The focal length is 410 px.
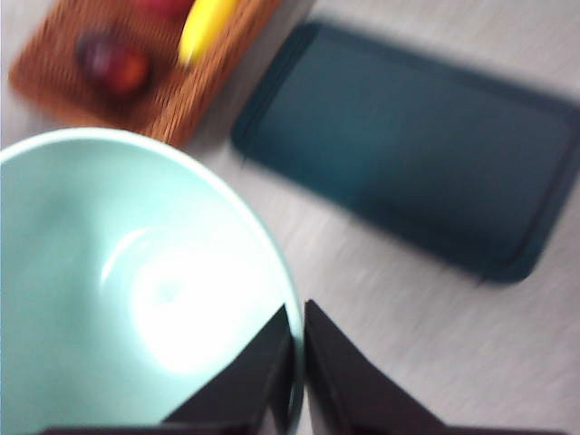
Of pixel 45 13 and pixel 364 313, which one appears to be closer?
pixel 364 313

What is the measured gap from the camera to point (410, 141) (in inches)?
13.08

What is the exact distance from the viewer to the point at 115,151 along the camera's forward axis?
0.425ft

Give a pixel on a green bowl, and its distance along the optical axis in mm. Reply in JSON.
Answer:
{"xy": [137, 290], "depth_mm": 170}

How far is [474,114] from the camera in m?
0.327

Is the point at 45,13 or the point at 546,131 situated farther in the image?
the point at 45,13

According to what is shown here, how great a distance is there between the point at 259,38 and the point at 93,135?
31.9 centimetres

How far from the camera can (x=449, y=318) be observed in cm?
29.3

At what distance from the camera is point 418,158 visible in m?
0.327

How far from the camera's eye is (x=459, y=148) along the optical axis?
1.056 ft

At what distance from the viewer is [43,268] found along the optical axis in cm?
15.6

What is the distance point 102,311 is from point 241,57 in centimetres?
29.7

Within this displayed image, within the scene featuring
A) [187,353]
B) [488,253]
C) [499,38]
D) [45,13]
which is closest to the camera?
[187,353]

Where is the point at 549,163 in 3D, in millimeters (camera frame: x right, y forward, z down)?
(186, 304, -39)

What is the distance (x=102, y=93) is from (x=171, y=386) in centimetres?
32.1

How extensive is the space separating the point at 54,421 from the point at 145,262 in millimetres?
63

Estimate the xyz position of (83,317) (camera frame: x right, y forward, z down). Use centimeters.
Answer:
(-8.6, 16.5, 4.1)

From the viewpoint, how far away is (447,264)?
303 millimetres
